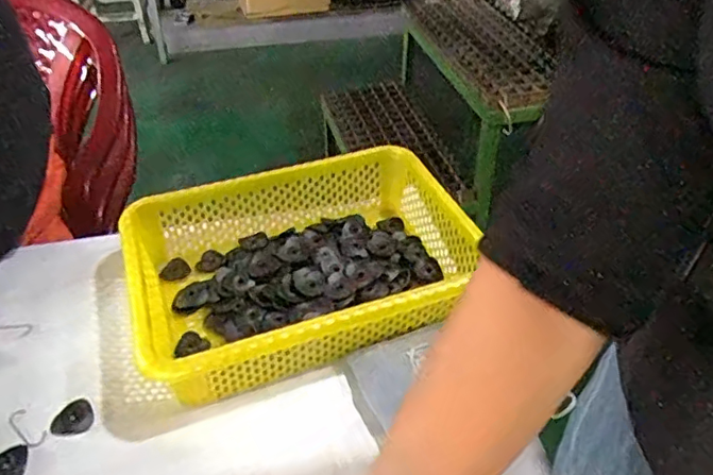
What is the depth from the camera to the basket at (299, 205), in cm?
65.4
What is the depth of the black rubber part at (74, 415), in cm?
55.2
